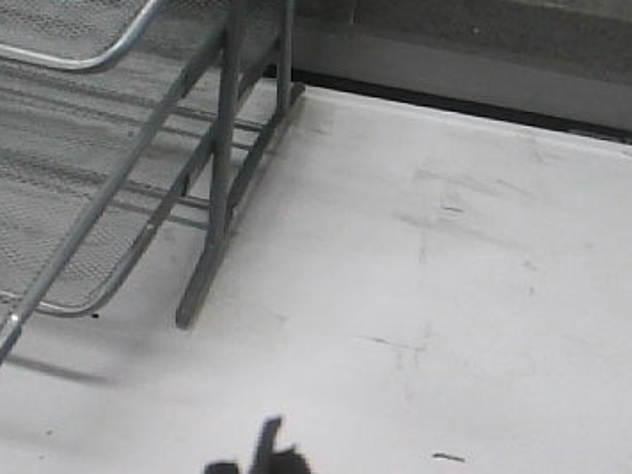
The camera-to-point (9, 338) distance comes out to 0.295 m.
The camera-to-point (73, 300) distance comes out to 0.417 m.
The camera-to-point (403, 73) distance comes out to 0.697 m.
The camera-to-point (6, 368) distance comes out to 0.432 m.
